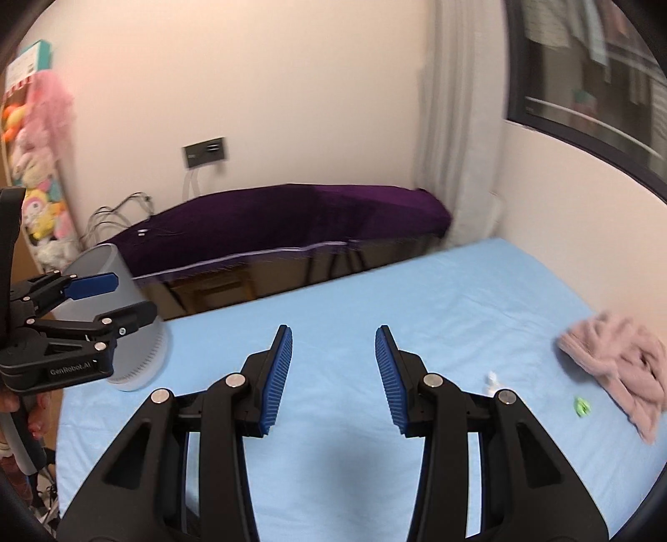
Query: distance camera the wall socket at (204, 153)
Result: about 32.5 in
Query: camera to point (219, 87) distance pls
Result: about 27.8 in
Query: the purple cover at (291, 221) or point (409, 410) nearer to camera
Result: point (409, 410)
Query: Next, the distance between the wall socket at (204, 153) and point (409, 410).
Result: about 40.8 in
Query: How far back from the lens is point (398, 306)?
Result: about 25.7 in
Query: For point (517, 262) and point (269, 289), which is farther from the camera?
Result: point (269, 289)
Query: Between point (269, 289) and the purple cover at (291, 221), how far is it?
Result: about 23.1 in
